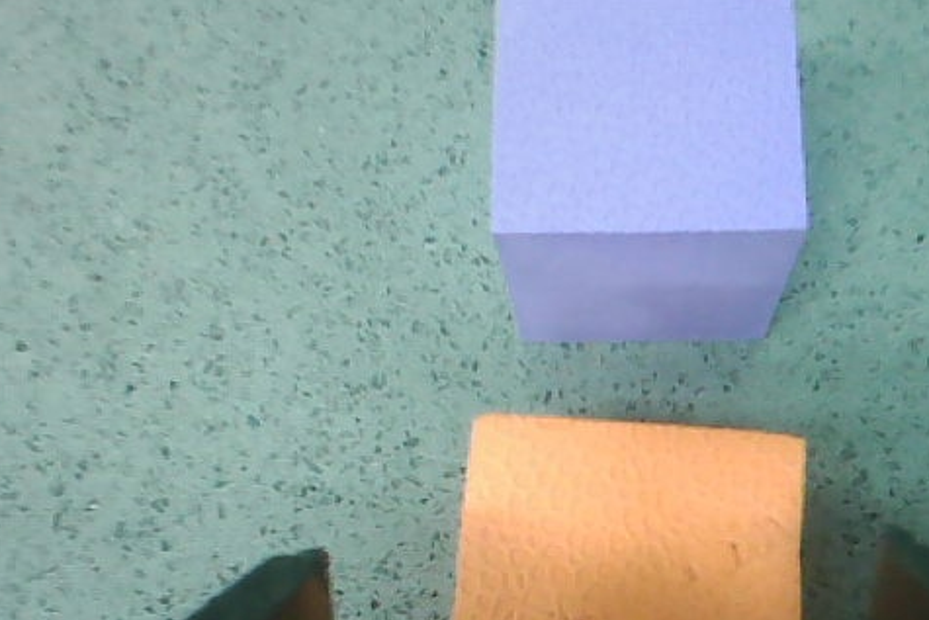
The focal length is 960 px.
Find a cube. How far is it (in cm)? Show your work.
Position in the image: (648, 206)
Edges: (493, 151), (802, 151)
Size in pixels = 802 - 493 = 309 px
Actual size ≈ 6.0 cm
Depth = focal length * actual size / size in pixels = 960 * 6.0 / 309 = 18.6 cm
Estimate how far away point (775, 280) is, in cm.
20.3
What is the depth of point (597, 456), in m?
0.168
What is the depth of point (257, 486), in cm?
23.1
